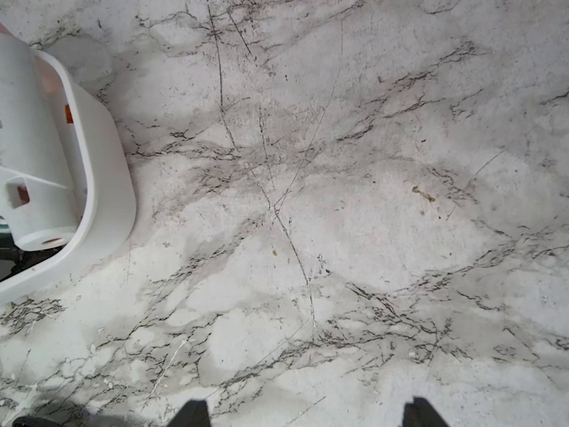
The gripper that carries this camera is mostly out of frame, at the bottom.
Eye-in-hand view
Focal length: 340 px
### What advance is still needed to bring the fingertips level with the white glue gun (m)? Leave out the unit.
0.140

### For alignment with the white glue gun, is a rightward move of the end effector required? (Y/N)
N.

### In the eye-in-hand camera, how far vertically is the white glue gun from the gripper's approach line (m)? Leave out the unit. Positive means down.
-0.017

